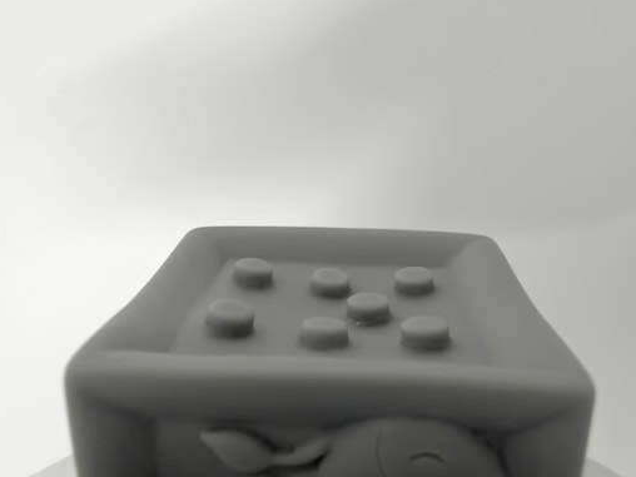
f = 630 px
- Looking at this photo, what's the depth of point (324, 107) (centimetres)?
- 19.1 centimetres
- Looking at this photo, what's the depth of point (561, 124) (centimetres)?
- 18.9 centimetres
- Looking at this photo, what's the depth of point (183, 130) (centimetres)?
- 19.5 centimetres
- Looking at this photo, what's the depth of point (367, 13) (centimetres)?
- 18.4 centimetres
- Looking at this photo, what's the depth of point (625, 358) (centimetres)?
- 20.9 centimetres
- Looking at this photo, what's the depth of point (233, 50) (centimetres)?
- 18.8 centimetres
